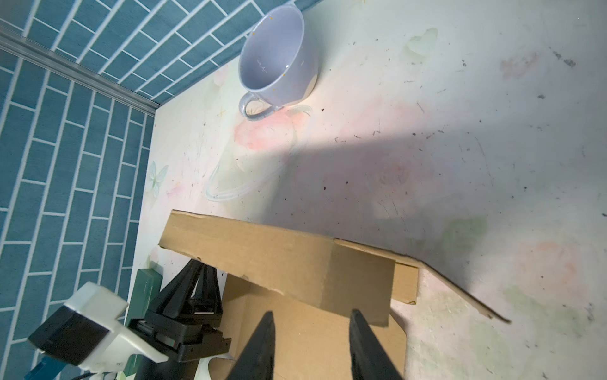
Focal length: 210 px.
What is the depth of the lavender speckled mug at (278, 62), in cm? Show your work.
Real span ≈ 12.4 cm
Edge pixels: (239, 62), (318, 62)
Span in pixels = 318 − 239 = 79 px
Depth = focal length × real span / span in pixels = 210 × 12.4 / 79 = 33.0 cm
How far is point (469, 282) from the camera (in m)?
0.20
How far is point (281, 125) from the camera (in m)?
0.37
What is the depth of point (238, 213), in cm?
38.9
